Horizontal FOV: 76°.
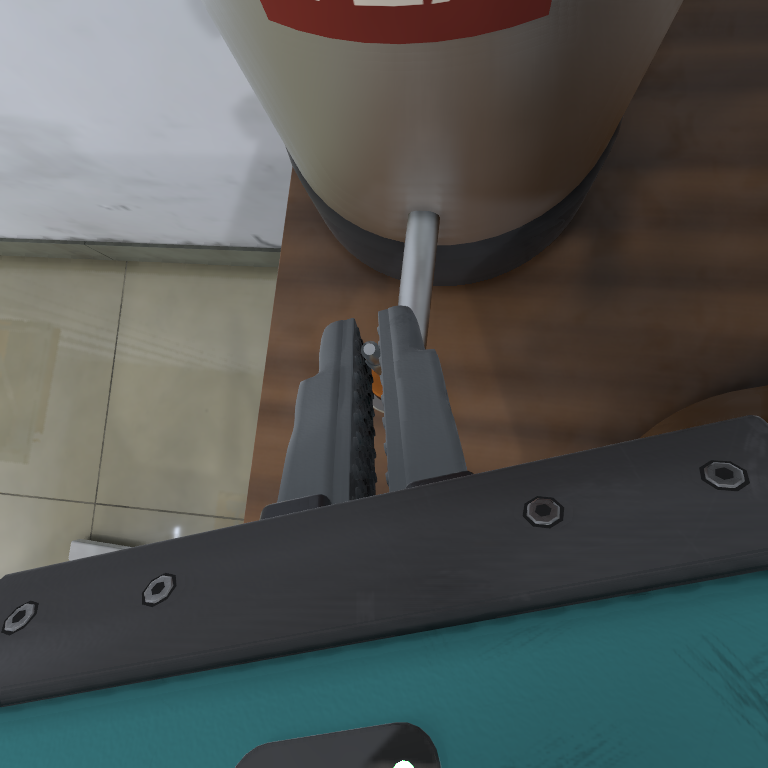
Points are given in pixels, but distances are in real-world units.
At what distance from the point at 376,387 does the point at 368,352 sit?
0.157ft

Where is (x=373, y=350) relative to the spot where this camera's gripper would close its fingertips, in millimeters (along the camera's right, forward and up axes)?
(0, -19, -4)

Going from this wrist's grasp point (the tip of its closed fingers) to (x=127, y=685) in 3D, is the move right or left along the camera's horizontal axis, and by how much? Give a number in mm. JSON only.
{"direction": "left", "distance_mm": 27}

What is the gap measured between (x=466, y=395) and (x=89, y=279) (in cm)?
120.4

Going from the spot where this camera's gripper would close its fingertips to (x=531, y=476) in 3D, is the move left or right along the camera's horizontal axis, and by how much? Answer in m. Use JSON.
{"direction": "right", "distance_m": 0.022}

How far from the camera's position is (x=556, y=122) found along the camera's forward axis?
18.1cm

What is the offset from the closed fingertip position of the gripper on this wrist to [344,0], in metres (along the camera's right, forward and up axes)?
(-0.007, -0.029, 0.084)

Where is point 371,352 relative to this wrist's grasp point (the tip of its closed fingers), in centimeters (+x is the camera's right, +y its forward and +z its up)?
(0.0, -1.9, -0.5)

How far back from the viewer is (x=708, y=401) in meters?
0.270

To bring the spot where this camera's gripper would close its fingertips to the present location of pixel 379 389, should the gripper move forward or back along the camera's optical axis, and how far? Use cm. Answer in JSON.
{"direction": "forward", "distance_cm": 2.8}

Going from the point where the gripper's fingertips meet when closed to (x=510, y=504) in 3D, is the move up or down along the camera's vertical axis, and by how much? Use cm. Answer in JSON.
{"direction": "down", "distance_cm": 2.8}

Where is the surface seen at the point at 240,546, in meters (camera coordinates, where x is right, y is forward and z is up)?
(-0.020, 0.066, -0.022)

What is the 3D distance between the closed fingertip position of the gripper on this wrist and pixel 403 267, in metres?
0.095

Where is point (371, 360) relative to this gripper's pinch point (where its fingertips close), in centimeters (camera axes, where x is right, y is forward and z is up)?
(-0.1, -1.6, -0.7)

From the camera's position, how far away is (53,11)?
0.459 m

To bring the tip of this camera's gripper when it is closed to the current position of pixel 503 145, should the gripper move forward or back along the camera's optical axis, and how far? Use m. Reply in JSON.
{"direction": "forward", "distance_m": 0.033}

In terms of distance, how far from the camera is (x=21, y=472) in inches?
46.16

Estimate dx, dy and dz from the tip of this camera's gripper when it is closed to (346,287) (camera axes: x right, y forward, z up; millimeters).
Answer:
(-24, 197, 56)

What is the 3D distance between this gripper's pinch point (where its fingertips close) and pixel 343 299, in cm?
20.4
